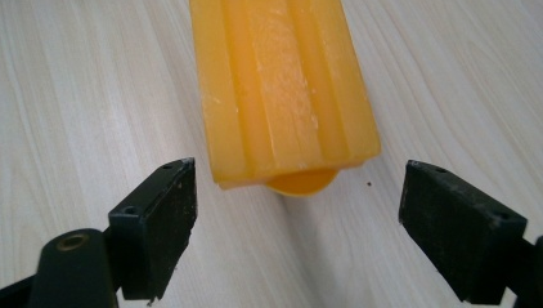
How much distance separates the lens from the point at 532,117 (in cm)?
21.3

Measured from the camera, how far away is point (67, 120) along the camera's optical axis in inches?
7.88

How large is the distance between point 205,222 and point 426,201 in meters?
0.141

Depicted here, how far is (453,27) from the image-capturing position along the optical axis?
22.8cm

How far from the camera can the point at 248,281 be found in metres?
0.179

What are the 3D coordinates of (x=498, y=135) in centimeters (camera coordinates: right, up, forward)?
(16.9, 1.3, 20.7)

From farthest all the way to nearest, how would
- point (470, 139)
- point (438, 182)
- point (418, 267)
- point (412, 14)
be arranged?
point (412, 14)
point (470, 139)
point (418, 267)
point (438, 182)

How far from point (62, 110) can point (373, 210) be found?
23.4 cm

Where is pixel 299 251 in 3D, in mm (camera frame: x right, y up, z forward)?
(18, -64, 183)

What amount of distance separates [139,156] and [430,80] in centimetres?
22.5

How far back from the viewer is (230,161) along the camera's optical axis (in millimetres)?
115

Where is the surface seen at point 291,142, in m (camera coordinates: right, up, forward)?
(0.008, 0.005, 0.117)

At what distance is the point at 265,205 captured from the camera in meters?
0.190

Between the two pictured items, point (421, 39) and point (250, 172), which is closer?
point (250, 172)

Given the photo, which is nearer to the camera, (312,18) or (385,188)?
(312,18)

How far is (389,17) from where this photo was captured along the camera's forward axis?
0.748ft

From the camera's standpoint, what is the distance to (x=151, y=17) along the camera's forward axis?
0.223m

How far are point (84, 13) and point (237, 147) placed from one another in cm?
20.5

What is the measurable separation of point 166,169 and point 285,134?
0.167 ft

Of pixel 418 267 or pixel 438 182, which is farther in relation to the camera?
pixel 418 267

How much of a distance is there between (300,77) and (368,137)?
0.039 metres

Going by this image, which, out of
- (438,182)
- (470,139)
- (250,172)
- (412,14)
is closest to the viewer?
(438,182)

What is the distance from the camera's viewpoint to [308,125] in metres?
0.118
